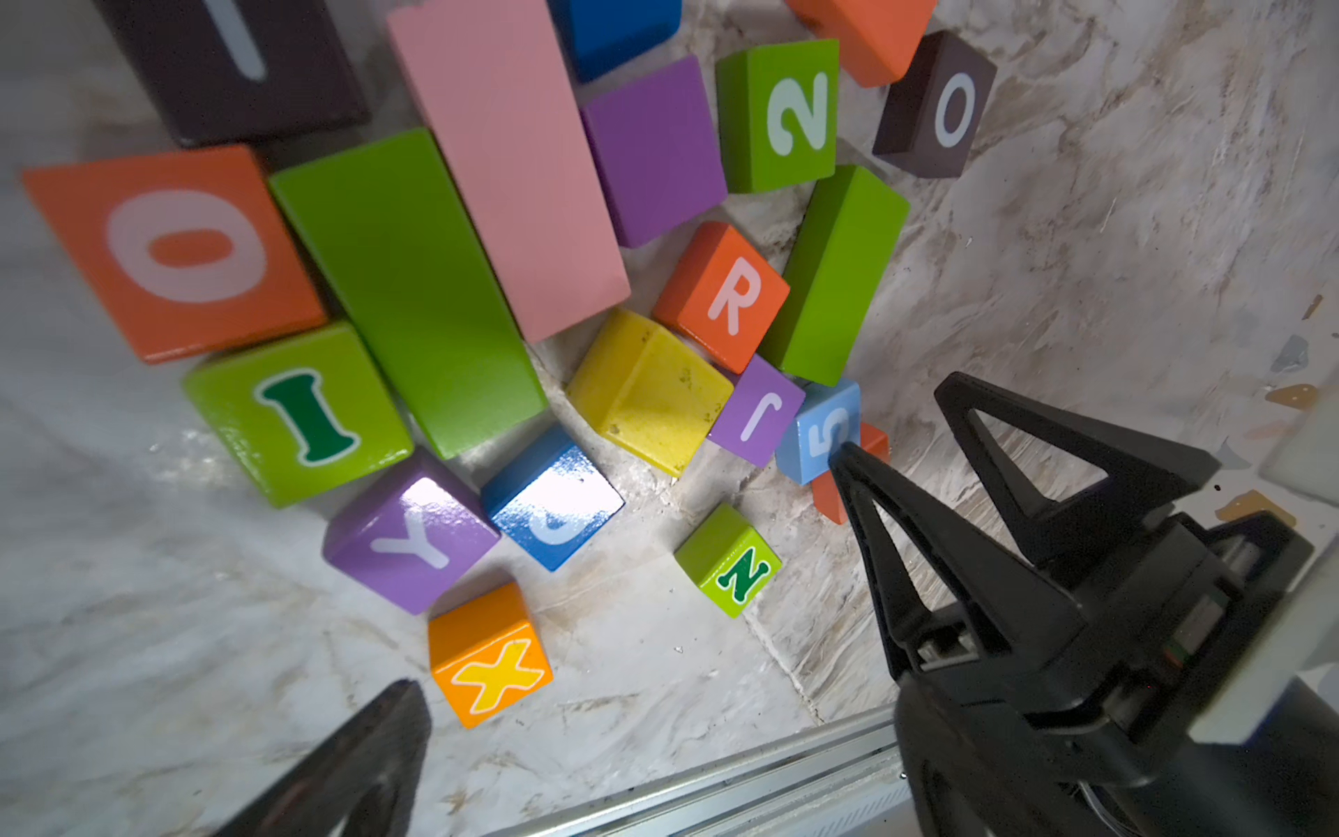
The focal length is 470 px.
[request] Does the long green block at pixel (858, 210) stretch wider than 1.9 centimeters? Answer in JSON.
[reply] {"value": true}
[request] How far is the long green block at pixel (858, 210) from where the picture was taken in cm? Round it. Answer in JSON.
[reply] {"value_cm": 14}
